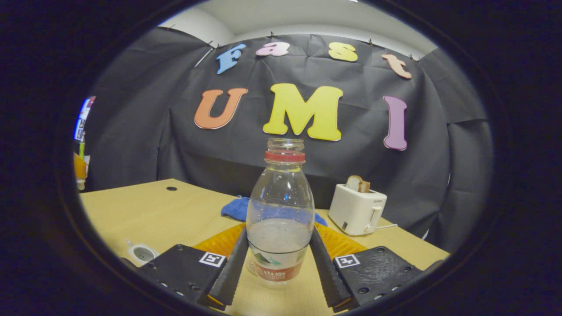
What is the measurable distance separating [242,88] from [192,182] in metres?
0.718

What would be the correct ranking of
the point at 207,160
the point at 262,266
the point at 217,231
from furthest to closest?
the point at 207,160, the point at 217,231, the point at 262,266

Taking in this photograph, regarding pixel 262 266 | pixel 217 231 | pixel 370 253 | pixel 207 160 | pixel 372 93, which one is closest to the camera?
pixel 370 253

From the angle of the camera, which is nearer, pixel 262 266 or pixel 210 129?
pixel 262 266

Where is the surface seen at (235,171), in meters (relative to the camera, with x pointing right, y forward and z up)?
(-0.237, 0.671, -0.058)

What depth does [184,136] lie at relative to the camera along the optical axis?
0.722 metres

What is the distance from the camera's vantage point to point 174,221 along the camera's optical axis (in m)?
0.291

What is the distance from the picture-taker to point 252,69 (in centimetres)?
71.0

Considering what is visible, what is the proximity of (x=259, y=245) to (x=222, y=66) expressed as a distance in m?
1.215

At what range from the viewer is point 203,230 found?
0.984 ft

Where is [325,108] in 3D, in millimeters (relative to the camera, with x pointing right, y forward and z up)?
(196, 588, 279)

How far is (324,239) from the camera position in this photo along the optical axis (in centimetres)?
9.9

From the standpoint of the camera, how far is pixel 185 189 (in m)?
0.590

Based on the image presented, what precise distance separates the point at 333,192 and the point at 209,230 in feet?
1.731

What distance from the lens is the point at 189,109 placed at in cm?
74.0

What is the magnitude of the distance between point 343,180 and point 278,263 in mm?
552

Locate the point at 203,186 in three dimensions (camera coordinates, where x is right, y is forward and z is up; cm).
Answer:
(-45.9, 71.6, -16.9)

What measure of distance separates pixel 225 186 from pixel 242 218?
35.9cm

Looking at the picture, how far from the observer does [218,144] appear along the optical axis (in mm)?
687

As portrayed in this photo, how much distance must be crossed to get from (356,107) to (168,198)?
3.148 ft

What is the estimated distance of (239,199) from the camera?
503 mm

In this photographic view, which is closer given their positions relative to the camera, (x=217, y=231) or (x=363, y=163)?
(x=217, y=231)

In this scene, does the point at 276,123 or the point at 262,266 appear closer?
the point at 262,266
